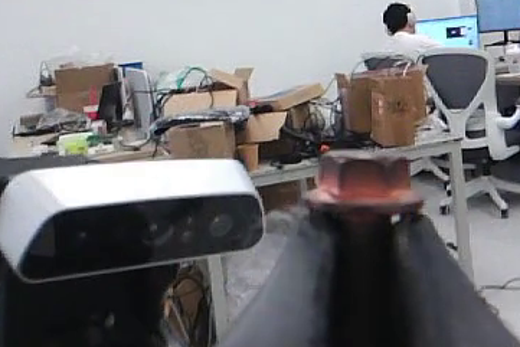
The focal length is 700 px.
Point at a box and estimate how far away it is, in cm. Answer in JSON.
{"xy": [79, 85], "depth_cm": 360.4}
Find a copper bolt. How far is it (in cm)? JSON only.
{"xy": [363, 187], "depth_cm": 10.7}
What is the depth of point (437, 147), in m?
2.581
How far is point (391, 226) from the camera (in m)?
0.108
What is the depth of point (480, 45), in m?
5.031
